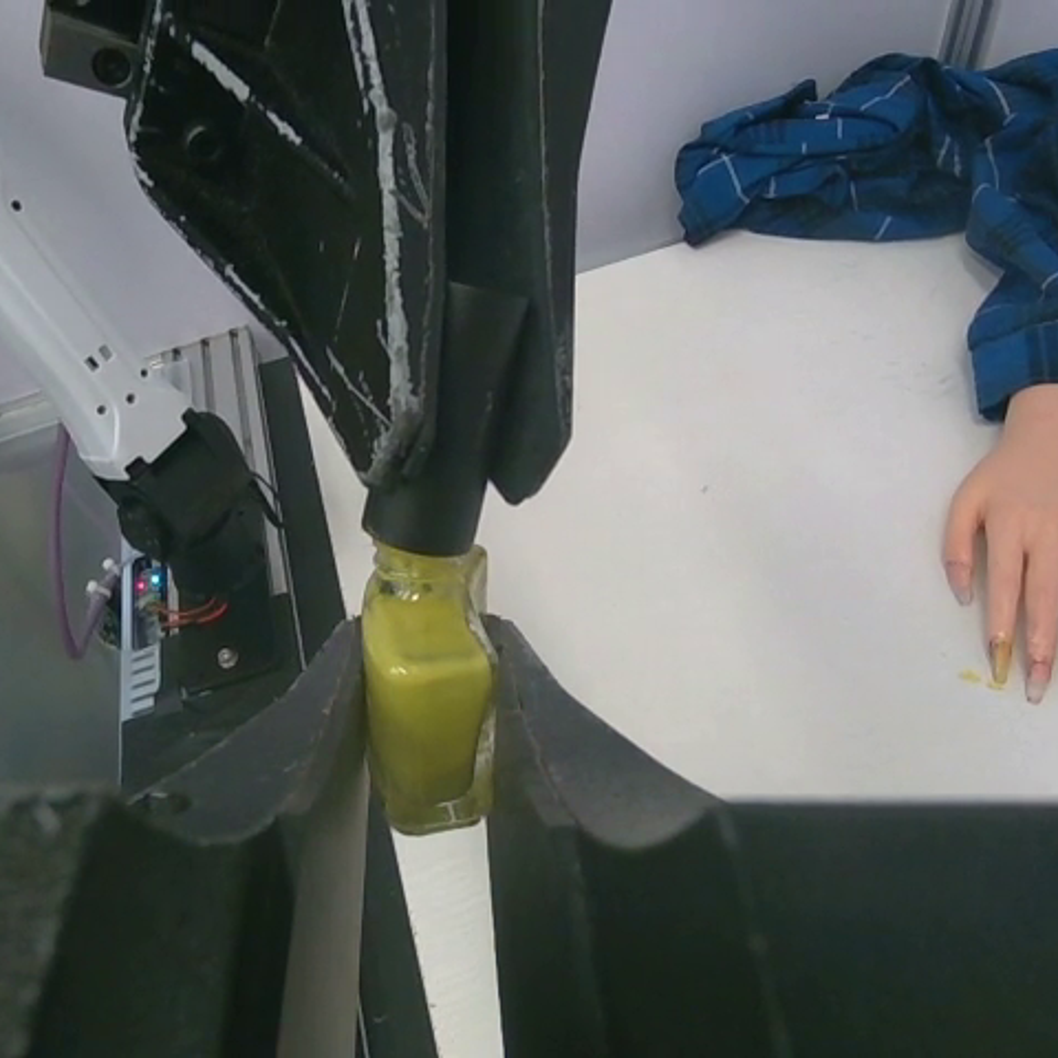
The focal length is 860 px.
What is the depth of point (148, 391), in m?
0.505
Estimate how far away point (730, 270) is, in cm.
76.7
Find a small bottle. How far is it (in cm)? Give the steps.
Pixel: (430, 662)
Opposite edges: (423, 556), (439, 829)
Size in pixels = sqrt((439 - 423)^2 + (829 - 556)^2) = 273 px
Physical size: about 3.9 cm
Distance = focal length * physical size / size in pixels = 860 * 3.9 / 273 = 12.3 cm
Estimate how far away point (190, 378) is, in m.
0.821
